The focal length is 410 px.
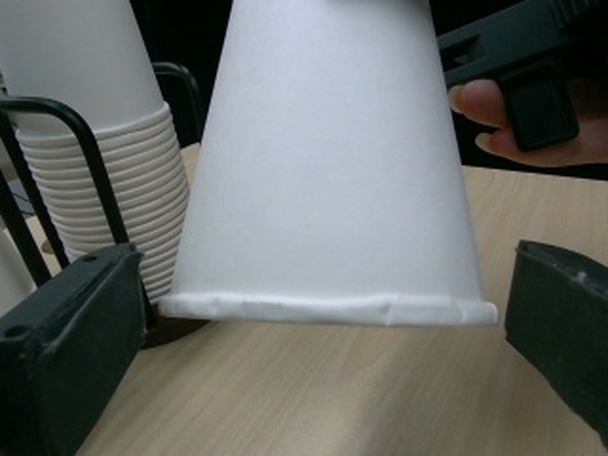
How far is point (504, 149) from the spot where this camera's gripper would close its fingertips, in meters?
0.074

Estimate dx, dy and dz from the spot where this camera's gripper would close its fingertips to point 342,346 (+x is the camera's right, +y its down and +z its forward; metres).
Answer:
(0.012, 0.053, 0.095)

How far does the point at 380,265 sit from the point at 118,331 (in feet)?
0.196

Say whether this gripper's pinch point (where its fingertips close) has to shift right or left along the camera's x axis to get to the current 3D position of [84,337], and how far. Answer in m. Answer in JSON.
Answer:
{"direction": "left", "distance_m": 0.047}

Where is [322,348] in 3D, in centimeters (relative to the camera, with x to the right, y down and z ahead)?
(0.9, 6.1, 20.8)

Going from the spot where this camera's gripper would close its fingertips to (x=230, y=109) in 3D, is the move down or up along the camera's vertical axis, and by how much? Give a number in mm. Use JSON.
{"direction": "up", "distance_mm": 30}

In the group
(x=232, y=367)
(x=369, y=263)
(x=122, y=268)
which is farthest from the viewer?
(x=232, y=367)

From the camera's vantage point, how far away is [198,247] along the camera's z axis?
7.5 cm

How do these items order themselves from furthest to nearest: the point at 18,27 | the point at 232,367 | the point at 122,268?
the point at 232,367
the point at 18,27
the point at 122,268

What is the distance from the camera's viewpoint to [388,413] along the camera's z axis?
0.174 meters

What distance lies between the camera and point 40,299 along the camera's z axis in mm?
73

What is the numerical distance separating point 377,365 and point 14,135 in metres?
0.208

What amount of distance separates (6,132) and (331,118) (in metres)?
0.193

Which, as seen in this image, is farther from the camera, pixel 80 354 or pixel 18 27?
pixel 18 27

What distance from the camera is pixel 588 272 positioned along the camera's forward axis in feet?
0.263

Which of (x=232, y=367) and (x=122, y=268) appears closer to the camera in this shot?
(x=122, y=268)

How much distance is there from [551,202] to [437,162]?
11.70 inches

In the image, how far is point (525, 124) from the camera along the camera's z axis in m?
0.131

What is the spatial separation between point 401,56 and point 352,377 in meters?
0.153

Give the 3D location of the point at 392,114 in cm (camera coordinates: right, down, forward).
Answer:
(1.5, -2.0, 7.3)

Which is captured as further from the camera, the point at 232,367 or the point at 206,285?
the point at 232,367

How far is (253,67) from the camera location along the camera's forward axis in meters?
0.079

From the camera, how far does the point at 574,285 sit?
7.9cm

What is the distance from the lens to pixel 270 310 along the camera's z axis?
6.3cm

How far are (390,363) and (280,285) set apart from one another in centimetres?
14.9

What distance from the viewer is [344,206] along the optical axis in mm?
66

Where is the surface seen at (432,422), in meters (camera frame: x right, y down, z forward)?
(0.052, 0.079, 0.168)
